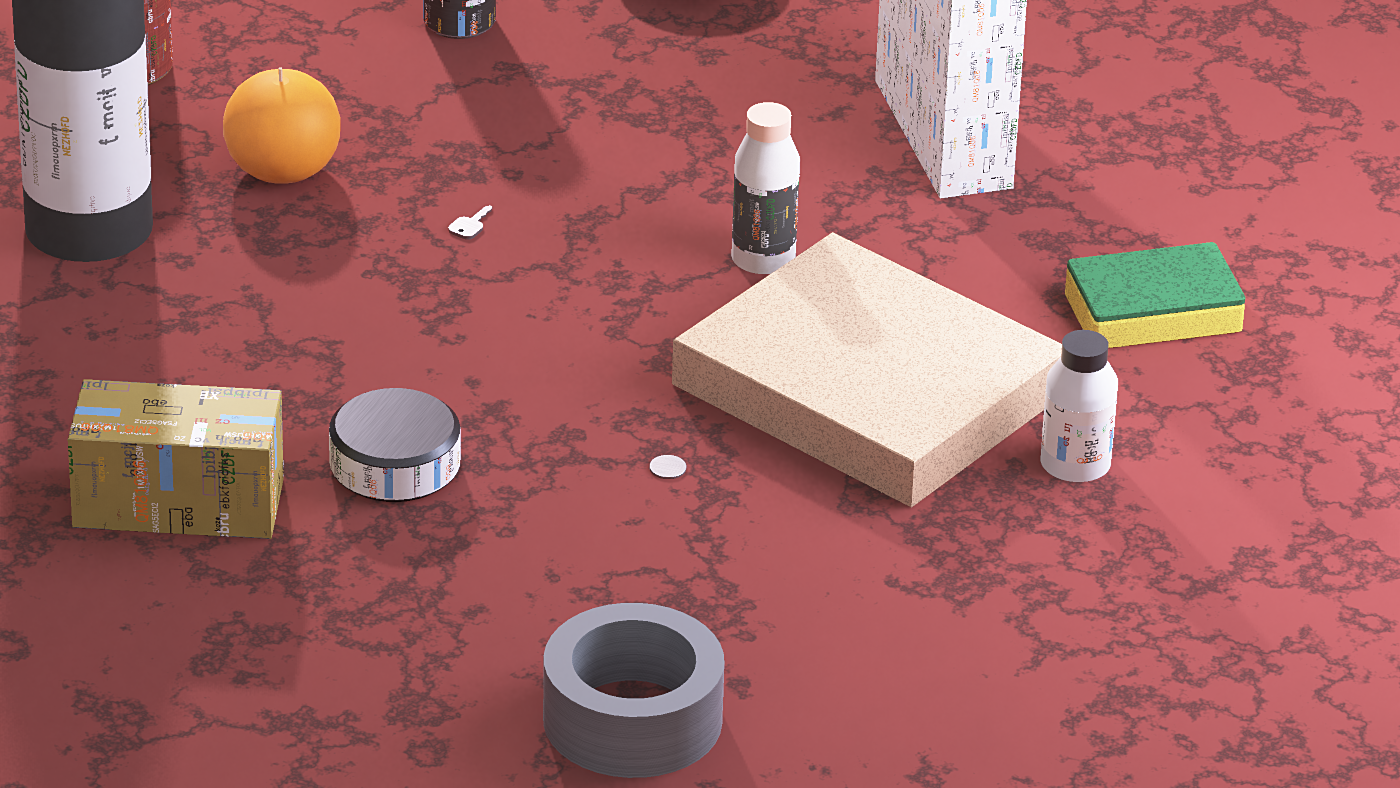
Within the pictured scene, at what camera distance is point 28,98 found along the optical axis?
367.4 cm

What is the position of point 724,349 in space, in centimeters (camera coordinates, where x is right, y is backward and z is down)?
(1.6, -360.7, -2.9)

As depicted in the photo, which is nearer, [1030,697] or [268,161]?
[1030,697]

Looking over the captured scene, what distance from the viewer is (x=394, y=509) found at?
352.0cm

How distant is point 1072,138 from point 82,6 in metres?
0.732

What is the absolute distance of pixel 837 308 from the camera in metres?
3.648

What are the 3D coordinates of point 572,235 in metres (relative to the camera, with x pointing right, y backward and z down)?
(-0.088, -3.776, -0.110)

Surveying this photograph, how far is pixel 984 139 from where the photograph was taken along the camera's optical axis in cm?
380.3

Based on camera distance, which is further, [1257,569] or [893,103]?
[893,103]

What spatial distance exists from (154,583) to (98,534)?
63mm

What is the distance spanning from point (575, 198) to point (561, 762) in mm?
609

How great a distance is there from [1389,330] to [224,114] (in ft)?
2.689

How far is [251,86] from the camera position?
3.786 meters

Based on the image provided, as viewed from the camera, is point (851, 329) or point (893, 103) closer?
point (851, 329)

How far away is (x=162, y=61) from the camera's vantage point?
3.908 meters

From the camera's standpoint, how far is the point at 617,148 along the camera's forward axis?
12.678ft

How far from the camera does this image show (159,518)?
348.6cm
